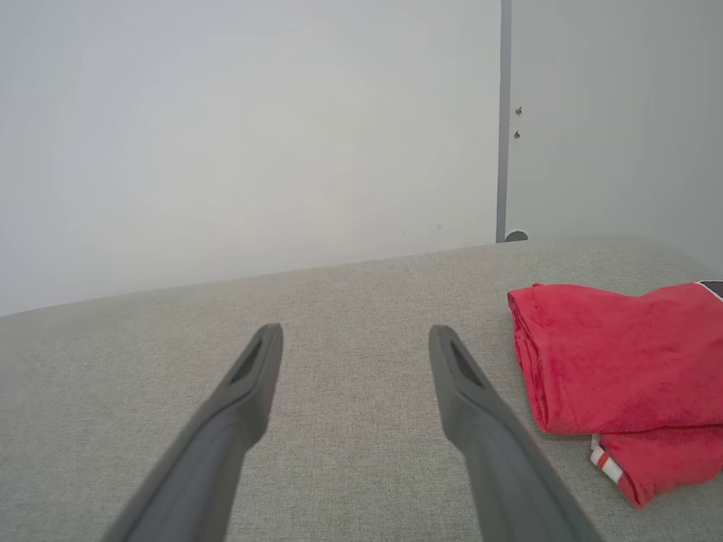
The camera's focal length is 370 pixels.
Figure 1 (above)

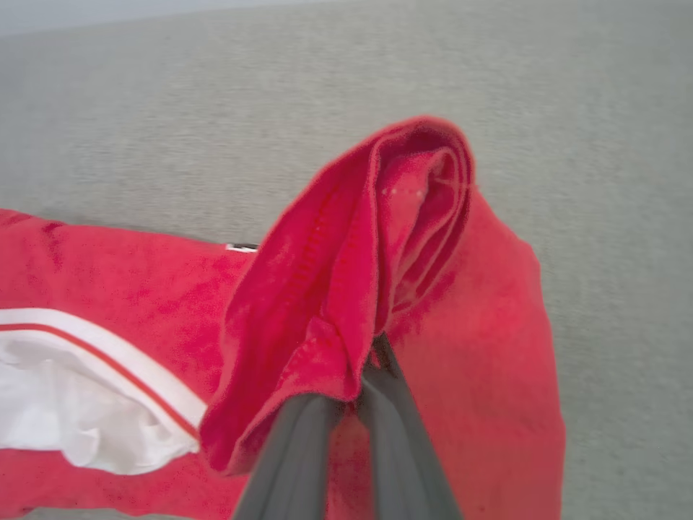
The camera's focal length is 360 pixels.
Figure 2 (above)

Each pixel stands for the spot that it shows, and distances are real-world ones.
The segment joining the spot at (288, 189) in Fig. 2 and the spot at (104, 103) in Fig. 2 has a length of 0.172 meters.
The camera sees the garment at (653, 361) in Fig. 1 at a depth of 0.244 meters.
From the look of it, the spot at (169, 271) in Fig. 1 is 0.734 meters from the camera.
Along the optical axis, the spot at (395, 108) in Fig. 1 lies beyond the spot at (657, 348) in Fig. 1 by 0.342 meters.
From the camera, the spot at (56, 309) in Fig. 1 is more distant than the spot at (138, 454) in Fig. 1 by 0.293 meters.
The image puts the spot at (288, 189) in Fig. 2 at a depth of 0.223 meters.
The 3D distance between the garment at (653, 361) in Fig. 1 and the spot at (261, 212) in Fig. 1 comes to 0.595 meters.
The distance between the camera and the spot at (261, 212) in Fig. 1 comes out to 0.676 meters.
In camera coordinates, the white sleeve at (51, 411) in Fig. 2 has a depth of 0.169 meters.
